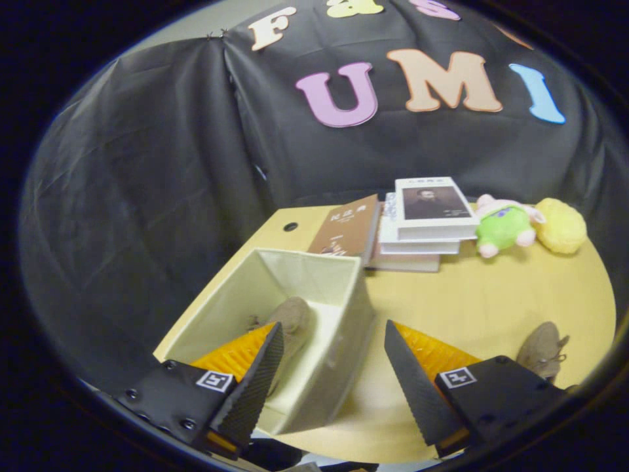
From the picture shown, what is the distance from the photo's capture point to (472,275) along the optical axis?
1.163 feet

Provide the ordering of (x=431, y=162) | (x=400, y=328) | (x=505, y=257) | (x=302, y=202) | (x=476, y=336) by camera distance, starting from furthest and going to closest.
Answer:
(x=302, y=202) > (x=431, y=162) > (x=505, y=257) > (x=476, y=336) > (x=400, y=328)

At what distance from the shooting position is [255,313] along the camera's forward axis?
1.186 ft

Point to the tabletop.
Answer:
(483,295)

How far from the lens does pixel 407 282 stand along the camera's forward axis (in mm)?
408

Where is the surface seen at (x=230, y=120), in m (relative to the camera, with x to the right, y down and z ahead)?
(-0.402, -0.611, 0.805)

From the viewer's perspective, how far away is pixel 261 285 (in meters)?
0.374

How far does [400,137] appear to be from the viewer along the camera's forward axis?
67.3cm

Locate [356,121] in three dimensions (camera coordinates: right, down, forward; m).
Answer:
(0.147, -0.503, 0.702)

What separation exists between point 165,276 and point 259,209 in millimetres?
561

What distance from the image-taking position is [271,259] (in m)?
0.353

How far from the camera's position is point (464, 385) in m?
0.048

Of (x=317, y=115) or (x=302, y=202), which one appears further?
(x=302, y=202)

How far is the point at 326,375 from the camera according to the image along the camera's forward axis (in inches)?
6.94

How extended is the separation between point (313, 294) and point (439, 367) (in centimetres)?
31.6

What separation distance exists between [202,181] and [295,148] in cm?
43.1

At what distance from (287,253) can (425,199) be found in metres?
0.355

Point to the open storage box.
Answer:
[280, 314]

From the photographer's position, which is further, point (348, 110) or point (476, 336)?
point (348, 110)
